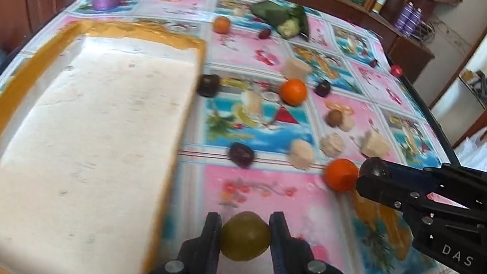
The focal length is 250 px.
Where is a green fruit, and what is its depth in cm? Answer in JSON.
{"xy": [244, 233], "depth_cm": 11.2}
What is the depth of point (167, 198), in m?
0.187
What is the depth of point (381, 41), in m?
1.228
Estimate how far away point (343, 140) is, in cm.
29.1
